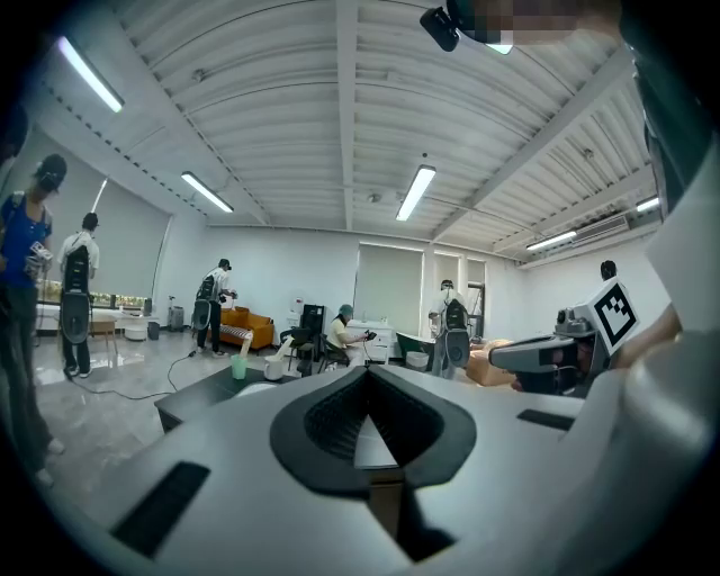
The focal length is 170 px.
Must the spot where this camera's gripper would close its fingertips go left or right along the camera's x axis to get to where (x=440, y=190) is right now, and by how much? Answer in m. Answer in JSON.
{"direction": "right", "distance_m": 1.140}

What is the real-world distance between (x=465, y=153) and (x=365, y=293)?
2909 mm

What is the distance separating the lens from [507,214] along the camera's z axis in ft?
7.49

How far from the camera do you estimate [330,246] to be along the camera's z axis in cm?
356.4

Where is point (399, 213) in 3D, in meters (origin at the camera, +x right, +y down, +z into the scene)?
(0.570, -1.047, 2.390)

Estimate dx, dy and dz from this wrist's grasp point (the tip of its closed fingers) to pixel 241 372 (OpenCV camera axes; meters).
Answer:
(-0.509, 0.321, 0.462)

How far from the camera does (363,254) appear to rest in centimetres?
368.4

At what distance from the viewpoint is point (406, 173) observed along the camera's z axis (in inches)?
76.68

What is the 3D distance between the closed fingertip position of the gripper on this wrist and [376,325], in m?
3.03

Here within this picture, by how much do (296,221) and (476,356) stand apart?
426.9 centimetres

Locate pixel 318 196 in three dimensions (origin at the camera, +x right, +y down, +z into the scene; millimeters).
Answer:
(-715, -1461, 2620)

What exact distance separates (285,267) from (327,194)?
5.765ft

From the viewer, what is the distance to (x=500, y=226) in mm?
2741

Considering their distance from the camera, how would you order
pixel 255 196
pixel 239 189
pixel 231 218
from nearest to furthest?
1. pixel 239 189
2. pixel 255 196
3. pixel 231 218

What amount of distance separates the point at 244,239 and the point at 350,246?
244.3 centimetres

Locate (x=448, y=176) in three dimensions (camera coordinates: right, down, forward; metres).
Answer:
(1.124, -1.394, 1.848)

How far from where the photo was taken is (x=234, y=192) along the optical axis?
7.023 ft

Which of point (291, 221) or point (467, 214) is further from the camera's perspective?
point (291, 221)

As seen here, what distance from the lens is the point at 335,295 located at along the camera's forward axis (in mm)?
3447

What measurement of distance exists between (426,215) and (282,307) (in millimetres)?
3351

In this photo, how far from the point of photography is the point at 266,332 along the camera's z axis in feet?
9.66

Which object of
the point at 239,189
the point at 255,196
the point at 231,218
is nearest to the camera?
the point at 239,189

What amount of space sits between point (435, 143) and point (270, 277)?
11.760ft

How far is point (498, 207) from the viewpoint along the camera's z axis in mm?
2197

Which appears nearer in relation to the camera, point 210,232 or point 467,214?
point 467,214

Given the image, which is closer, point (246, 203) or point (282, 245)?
point (246, 203)

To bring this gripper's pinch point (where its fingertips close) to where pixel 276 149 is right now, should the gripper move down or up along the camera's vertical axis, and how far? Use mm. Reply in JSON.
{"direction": "up", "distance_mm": 1688}
